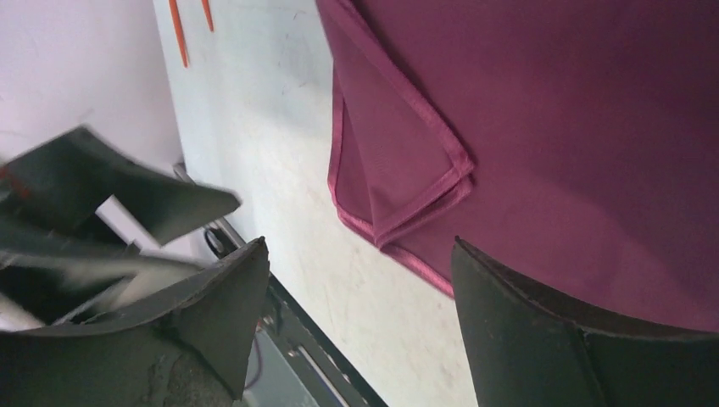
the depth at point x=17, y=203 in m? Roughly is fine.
0.21 m

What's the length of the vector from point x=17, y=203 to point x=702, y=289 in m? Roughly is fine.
0.33 m

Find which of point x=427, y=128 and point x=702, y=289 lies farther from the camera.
point x=427, y=128

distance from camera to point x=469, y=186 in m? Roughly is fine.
0.18 m

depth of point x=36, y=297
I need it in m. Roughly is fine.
0.19 m

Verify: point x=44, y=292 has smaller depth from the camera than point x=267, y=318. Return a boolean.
true

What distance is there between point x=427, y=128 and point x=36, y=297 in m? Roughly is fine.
0.22 m

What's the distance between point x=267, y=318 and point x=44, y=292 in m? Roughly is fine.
0.34 m

